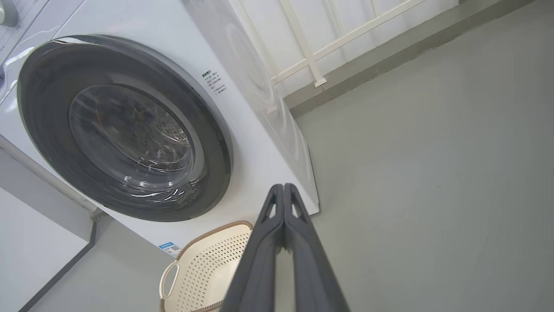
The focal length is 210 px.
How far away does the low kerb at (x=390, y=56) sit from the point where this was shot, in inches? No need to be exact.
42 in
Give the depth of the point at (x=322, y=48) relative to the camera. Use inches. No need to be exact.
43 in
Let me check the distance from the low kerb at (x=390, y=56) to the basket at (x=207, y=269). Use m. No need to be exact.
1.22 m
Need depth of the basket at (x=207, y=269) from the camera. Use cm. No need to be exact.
65 cm
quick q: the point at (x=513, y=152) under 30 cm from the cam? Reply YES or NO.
NO
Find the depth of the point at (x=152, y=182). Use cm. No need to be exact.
58 cm
